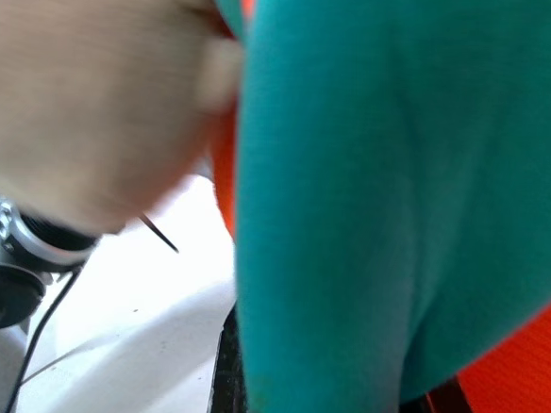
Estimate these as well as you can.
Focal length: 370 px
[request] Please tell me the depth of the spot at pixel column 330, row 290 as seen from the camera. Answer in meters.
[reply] 0.052
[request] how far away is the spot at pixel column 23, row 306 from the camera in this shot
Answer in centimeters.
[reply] 28.9
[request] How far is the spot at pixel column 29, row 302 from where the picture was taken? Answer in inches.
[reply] 11.4
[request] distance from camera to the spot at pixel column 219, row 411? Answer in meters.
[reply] 0.061
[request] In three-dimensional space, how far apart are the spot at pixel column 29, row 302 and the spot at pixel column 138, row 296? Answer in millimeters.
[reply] 134
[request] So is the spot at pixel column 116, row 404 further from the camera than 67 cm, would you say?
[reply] No.
